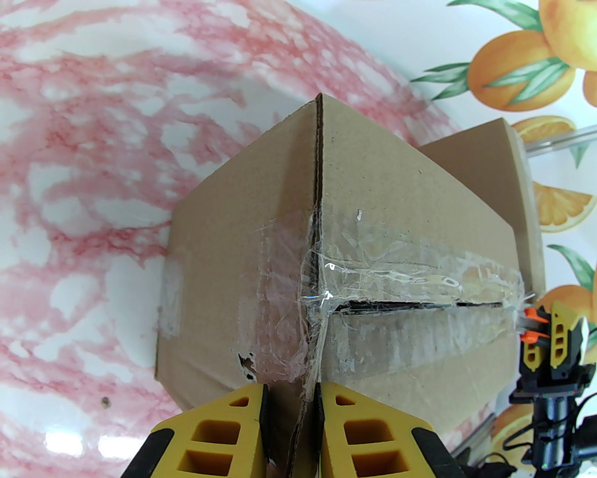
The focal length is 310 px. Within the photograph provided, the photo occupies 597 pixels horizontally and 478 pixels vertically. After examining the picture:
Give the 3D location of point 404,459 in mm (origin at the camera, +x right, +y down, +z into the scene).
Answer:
(24, 46, 50)

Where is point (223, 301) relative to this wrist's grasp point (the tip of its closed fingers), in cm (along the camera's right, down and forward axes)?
(-2.3, -2.1, 3.4)

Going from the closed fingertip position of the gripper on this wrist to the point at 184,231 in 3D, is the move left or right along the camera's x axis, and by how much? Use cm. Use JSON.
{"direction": "left", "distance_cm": 6.1}

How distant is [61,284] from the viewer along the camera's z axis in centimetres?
16.5

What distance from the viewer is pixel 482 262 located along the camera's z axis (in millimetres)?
165

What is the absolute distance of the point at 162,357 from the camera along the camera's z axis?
0.189 meters

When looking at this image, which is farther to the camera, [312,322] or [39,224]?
[39,224]

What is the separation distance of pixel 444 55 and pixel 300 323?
561 mm

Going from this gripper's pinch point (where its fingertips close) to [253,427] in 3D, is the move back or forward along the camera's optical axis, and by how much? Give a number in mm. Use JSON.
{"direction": "back", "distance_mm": 28}

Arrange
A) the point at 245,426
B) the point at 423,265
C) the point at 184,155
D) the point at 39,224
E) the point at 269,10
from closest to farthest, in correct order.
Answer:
the point at 245,426 → the point at 423,265 → the point at 39,224 → the point at 184,155 → the point at 269,10

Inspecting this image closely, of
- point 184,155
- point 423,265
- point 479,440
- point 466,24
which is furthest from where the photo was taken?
point 479,440

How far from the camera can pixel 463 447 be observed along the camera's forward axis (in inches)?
18.96

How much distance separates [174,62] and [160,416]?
0.295m

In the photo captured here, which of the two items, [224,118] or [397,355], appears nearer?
[397,355]

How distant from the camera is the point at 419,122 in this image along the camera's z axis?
47.9 centimetres

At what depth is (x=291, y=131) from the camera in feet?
0.365

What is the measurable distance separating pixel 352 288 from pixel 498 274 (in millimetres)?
158

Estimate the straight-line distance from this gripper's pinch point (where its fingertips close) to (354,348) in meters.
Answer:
0.029

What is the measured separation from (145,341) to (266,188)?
15.3cm

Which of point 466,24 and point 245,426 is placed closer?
point 245,426

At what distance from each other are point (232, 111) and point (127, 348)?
0.217 m

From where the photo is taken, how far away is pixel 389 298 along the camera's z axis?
0.338ft

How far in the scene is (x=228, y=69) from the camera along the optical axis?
0.880ft

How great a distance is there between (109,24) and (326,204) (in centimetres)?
28.1

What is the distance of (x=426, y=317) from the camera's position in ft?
0.423

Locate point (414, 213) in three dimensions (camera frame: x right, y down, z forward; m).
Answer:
(0.050, -0.011, 0.121)

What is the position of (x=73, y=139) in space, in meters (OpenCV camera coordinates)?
(-0.161, -0.075, 0.179)
